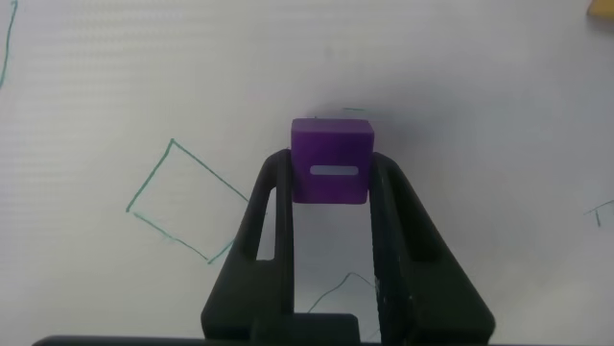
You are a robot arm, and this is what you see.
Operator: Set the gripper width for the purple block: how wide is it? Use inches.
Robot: I'd say 1.1 inches.
